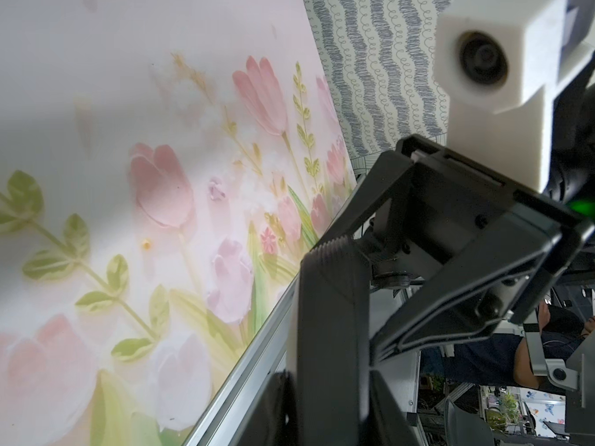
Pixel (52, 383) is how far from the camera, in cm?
The depth is 18.2 cm.

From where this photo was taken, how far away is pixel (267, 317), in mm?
About 344 mm from the camera.

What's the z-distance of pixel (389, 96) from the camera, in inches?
Pixel (389, 96) sits about 25.2 in away.

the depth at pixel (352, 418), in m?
The depth is 0.069 m.

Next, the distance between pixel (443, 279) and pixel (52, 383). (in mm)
216 mm

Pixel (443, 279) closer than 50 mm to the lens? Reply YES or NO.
NO

